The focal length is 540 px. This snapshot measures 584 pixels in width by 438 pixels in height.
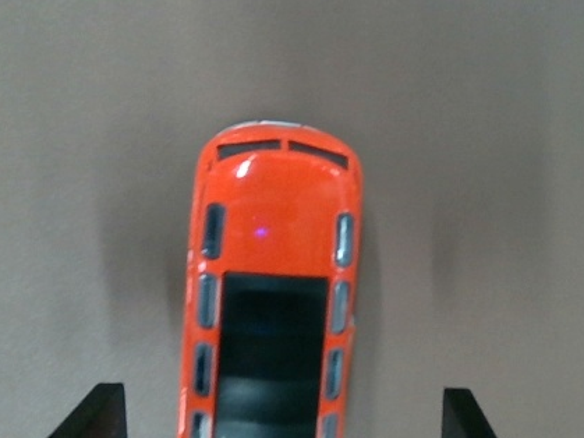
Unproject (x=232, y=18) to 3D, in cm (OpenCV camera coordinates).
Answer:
(-2.1, -6.9, 18.6)

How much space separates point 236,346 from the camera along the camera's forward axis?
0.16 meters

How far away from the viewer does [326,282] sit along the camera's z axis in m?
0.16

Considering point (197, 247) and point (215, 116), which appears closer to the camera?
point (197, 247)

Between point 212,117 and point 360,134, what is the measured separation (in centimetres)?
5.2

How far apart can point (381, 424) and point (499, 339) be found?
5.5cm

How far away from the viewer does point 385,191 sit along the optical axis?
0.638 ft

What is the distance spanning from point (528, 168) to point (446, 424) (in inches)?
4.17

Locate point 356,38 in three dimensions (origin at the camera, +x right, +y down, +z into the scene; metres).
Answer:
(0.023, -0.065, 0.190)

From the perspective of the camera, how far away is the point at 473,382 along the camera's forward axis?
20.2 centimetres

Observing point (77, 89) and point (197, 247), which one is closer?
point (197, 247)

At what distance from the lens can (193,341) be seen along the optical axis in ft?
0.53

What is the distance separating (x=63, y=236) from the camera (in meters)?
0.18

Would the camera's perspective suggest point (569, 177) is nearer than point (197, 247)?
No

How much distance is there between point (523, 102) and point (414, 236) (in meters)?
0.07

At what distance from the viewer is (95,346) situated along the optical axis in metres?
0.19

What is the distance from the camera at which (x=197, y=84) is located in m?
0.19

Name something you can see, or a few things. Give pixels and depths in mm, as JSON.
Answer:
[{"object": "bus", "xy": [271, 345], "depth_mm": 162}]
